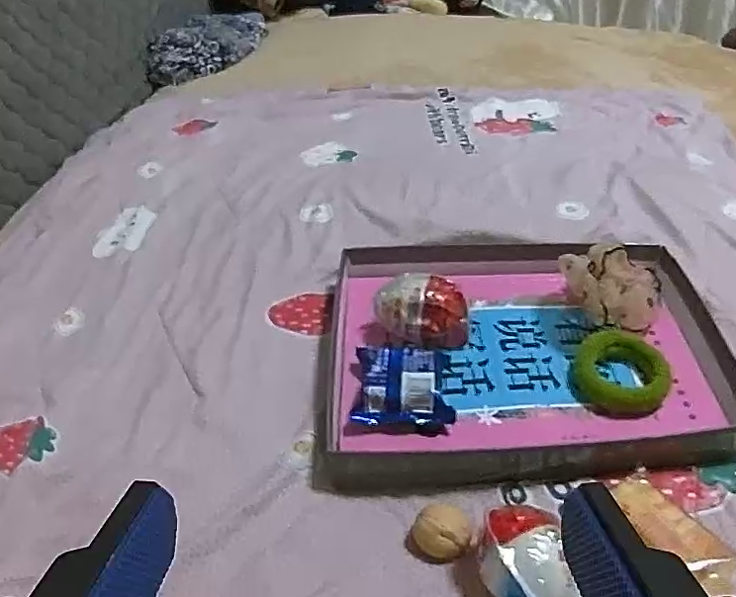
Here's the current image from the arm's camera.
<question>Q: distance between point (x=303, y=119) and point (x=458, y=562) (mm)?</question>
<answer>690 mm</answer>
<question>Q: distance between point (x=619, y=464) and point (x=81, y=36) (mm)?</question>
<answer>1079 mm</answer>
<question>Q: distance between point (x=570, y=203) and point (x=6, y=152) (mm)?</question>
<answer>756 mm</answer>
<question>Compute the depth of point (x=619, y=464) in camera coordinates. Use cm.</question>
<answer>37.0 cm</answer>
